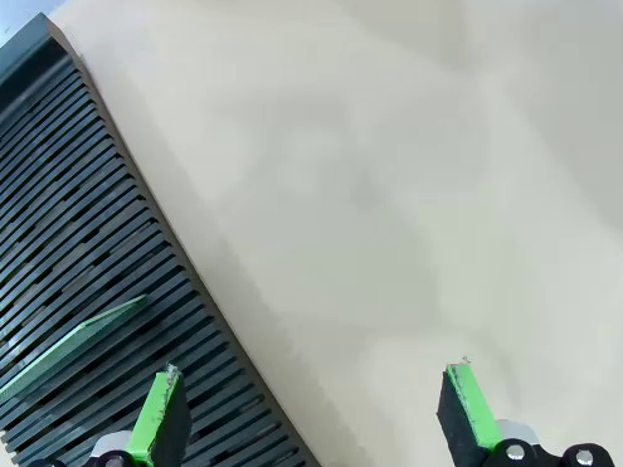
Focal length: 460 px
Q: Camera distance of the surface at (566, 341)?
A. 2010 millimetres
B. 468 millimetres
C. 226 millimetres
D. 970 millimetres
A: C. 226 millimetres
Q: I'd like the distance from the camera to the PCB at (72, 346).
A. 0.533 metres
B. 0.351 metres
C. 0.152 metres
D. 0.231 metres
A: D. 0.231 metres
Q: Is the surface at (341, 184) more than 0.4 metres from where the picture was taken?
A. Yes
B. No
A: B. No
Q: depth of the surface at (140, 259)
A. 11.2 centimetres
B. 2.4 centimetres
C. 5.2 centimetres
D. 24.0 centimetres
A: D. 24.0 centimetres
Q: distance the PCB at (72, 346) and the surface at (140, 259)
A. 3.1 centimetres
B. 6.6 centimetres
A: B. 6.6 centimetres
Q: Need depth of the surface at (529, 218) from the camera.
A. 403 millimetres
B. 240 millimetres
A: B. 240 millimetres
